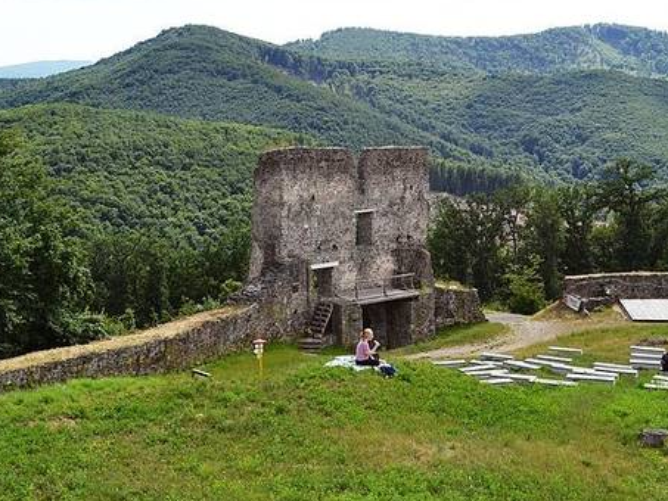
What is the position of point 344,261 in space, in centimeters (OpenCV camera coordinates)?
(39, 42, 3299)

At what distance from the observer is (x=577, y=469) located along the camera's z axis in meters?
15.2

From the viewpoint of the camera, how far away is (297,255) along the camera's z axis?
3123 cm

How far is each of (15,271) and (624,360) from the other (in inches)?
729

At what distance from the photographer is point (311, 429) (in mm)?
16321

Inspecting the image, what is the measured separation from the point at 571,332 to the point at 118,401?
63.0 feet

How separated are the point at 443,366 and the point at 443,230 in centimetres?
4778

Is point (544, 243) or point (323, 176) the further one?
point (544, 243)

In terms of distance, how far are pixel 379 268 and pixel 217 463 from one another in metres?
20.4

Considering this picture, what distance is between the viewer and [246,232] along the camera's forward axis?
68.2m

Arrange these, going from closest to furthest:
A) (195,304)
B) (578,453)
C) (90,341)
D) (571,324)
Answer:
(578,453) → (90,341) → (571,324) → (195,304)

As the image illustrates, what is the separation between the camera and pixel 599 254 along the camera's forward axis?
66184mm

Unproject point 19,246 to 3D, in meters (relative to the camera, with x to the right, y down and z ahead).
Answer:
(-9.58, -0.11, 26.46)

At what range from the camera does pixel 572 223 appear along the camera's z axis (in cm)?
6657

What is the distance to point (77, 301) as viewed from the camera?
3017 centimetres

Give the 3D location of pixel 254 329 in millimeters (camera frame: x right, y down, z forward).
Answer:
(-2618, 2592, 28653)

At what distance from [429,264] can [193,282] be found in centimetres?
3297

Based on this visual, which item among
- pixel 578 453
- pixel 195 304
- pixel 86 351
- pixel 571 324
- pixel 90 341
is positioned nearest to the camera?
pixel 578 453

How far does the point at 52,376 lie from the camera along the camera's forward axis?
2092cm

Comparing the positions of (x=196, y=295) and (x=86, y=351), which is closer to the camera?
(x=86, y=351)

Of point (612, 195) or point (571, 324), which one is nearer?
point (571, 324)

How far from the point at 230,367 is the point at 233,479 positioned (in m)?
12.0

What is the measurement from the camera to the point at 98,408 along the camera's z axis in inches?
668
